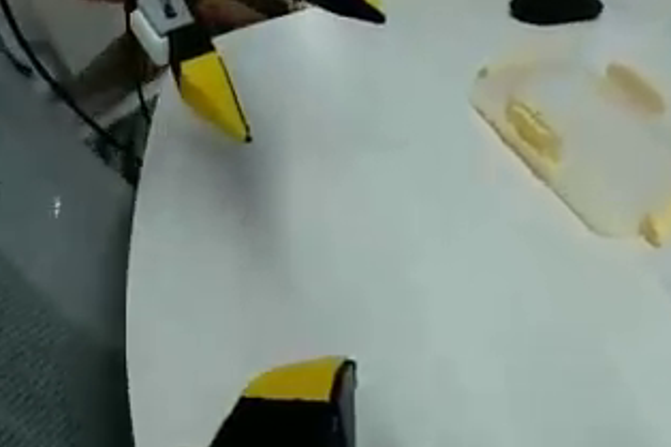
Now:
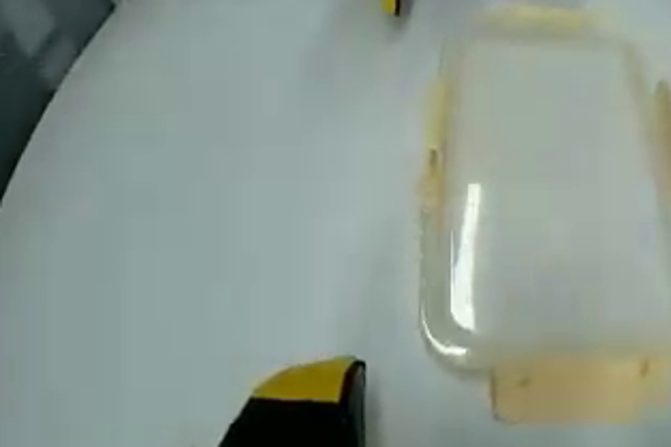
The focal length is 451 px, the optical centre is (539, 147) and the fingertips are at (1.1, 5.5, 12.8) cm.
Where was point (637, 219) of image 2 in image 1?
[638, 141]
